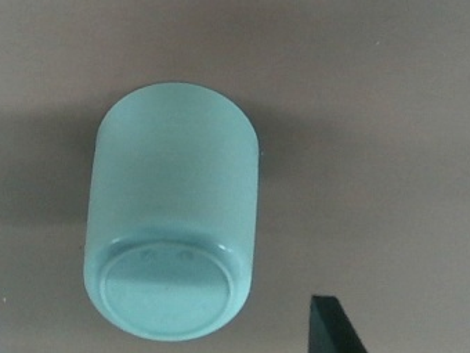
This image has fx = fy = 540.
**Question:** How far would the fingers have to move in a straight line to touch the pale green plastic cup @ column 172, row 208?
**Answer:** 3.1 centimetres

